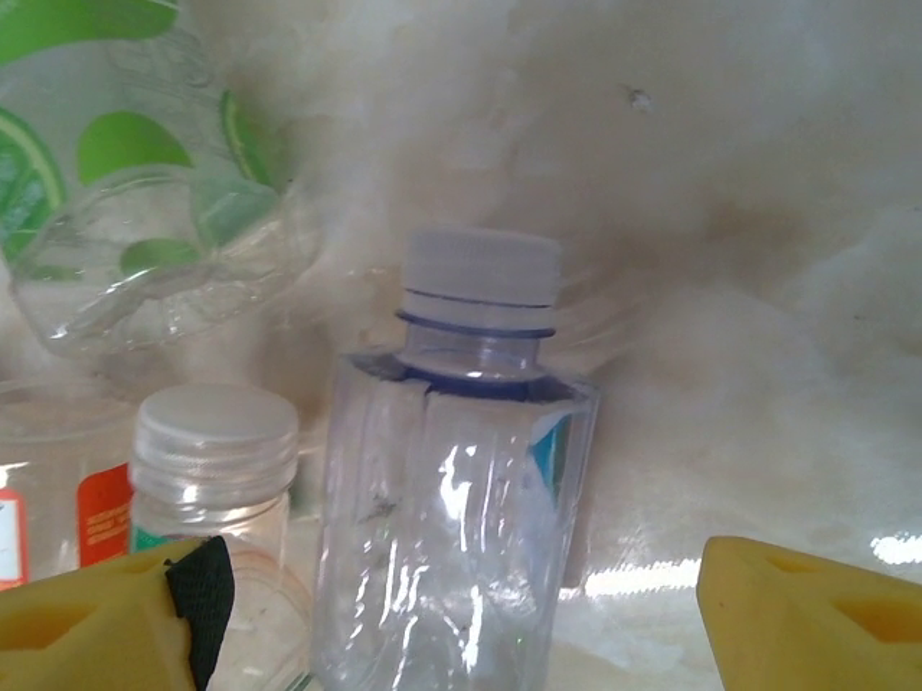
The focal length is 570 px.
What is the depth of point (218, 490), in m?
0.14
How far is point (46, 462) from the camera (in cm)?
14.7
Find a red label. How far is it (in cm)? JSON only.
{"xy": [104, 495], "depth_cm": 15.7}
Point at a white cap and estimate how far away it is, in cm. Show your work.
Location: (481, 279)
Edge pixels: (476, 329), (486, 229)
Size in pixels = √((486 - 476)² + (329 - 229)²) = 100 px
Real size ≈ 1.8 cm
Distance = focal length × real size / size in pixels = 570 × 1.8 / 100 = 10.3 cm
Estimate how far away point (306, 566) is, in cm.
18.0
